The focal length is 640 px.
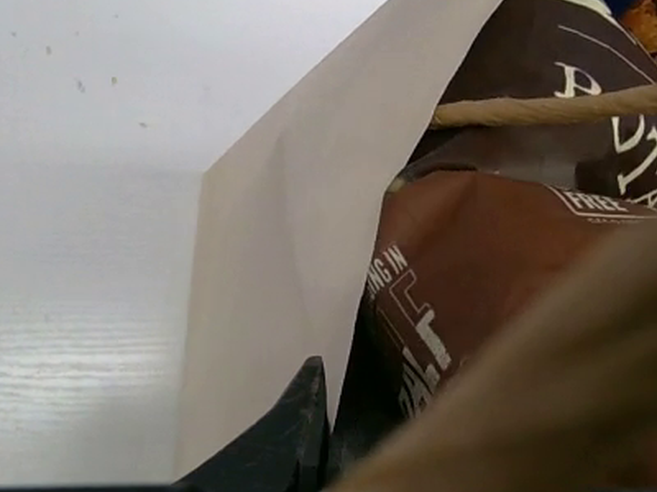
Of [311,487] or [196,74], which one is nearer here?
[311,487]

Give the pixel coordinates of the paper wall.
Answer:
(273,222)

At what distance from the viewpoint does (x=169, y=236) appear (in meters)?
0.401

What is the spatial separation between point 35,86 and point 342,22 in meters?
0.211

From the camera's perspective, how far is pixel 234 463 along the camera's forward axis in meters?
0.084

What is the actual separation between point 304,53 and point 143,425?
0.884ft

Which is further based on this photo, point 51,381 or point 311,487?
point 51,381

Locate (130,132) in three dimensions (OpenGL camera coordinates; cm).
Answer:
(-12.2, 7.0, -40.9)

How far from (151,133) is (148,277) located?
0.092 meters

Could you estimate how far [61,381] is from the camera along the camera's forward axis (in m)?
0.364

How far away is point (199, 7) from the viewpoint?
0.442m

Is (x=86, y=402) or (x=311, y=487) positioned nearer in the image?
(x=311, y=487)

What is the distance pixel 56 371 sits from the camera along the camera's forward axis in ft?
1.196

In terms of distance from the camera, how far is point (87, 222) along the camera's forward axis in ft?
1.277

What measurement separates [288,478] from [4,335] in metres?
0.334

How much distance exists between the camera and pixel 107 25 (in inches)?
16.55

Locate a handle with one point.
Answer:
(620, 102)

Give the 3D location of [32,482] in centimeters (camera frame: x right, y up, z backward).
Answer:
(-16.2, -13.0, -34.7)

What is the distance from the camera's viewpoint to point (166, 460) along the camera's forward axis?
0.370 m
